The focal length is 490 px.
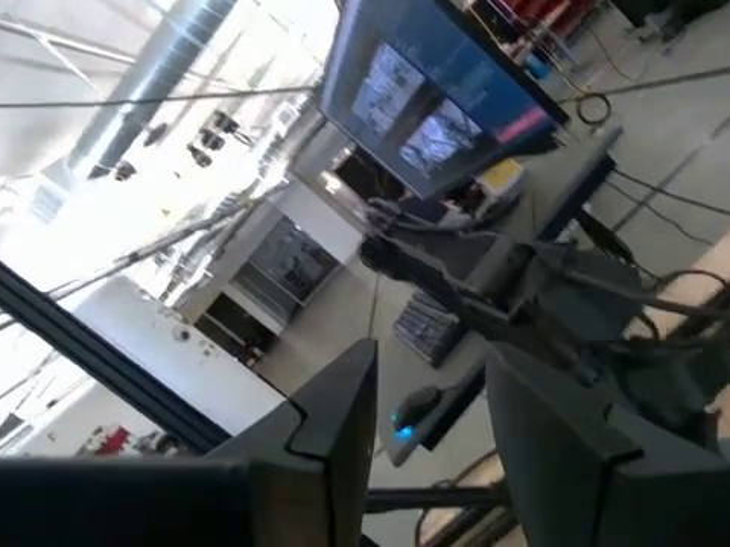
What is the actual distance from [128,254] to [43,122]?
1219 millimetres

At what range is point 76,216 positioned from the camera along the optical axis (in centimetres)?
359.9

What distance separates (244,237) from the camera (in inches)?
193.32

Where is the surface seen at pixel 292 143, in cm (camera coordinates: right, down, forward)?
(-69.9, -126.8, 485.6)

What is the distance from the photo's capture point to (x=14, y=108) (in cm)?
315.2

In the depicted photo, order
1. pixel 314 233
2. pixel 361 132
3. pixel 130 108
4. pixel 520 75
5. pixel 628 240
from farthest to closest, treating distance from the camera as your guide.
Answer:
pixel 314 233 → pixel 130 108 → pixel 628 240 → pixel 361 132 → pixel 520 75

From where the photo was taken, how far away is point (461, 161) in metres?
1.09

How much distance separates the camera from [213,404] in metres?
4.06

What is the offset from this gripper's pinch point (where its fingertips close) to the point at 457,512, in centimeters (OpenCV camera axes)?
(12.5, 34.6, 63.3)

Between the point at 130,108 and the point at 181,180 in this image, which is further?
the point at 181,180

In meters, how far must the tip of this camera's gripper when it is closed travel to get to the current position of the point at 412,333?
1.16

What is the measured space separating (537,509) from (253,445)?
4.7 centimetres

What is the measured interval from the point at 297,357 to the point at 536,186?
400.4 cm

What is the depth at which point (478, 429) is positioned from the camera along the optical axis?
87.9 cm

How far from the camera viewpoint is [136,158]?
370.5 cm

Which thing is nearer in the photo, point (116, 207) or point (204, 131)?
point (116, 207)

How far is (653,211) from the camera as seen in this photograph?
2592 mm

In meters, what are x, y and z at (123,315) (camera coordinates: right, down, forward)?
(-1.881, 0.328, 3.928)

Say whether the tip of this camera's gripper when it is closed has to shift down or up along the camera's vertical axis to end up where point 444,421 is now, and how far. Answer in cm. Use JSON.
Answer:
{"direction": "down", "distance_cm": 25.8}

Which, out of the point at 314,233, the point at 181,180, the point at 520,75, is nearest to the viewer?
the point at 520,75

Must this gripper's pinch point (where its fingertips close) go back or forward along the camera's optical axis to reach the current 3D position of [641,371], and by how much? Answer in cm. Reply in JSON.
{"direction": "forward", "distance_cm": 21.8}

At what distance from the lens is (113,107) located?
322.6 cm

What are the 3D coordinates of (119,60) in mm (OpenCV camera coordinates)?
(-1786, -1557, 3659)

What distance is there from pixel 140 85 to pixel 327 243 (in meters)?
2.25

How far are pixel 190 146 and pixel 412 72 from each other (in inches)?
154.74

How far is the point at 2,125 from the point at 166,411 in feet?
11.23

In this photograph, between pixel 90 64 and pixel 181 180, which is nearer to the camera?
pixel 90 64
